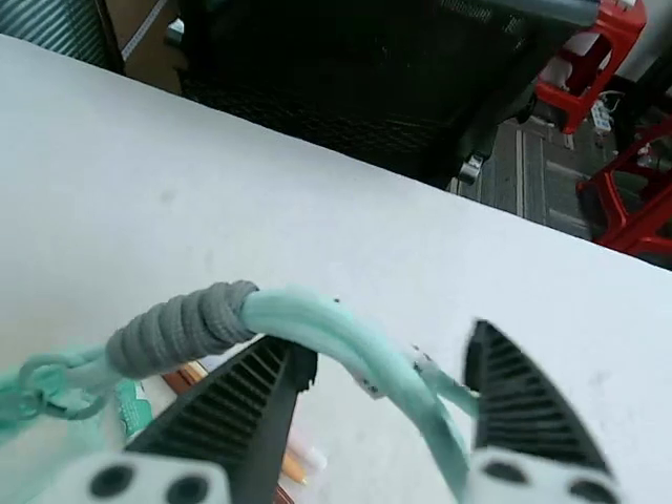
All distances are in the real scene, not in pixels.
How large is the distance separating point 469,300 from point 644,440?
18.3 centimetres

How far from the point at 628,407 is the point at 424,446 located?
19.6 centimetres

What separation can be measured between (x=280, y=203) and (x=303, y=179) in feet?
0.126

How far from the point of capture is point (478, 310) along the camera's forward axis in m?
0.428

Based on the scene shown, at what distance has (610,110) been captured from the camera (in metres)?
1.849

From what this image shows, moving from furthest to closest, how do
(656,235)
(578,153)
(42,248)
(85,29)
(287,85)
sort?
(578,153)
(656,235)
(85,29)
(287,85)
(42,248)

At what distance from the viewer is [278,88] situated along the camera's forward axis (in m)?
0.622

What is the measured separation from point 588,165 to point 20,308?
1.723 meters

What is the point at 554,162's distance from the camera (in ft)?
5.293

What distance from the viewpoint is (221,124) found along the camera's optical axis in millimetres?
466

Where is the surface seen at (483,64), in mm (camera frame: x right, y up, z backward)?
(149, 204, -516)

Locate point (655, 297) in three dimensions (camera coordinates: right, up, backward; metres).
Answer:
(0.317, -0.047, -0.487)

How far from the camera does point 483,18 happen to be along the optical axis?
1.507 ft

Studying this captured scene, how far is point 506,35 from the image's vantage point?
0.474 m

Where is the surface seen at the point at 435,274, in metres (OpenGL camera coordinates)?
(0.082, -0.021, -0.437)

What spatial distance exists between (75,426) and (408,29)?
1.502ft

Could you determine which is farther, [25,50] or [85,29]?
[85,29]

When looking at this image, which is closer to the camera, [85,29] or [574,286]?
[574,286]

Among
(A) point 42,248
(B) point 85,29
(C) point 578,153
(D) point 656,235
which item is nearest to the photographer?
(A) point 42,248

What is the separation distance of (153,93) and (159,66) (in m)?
0.881

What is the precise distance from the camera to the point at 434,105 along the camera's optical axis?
0.593 meters

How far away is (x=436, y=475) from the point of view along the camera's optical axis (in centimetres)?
34.5

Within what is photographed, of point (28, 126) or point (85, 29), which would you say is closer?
point (28, 126)
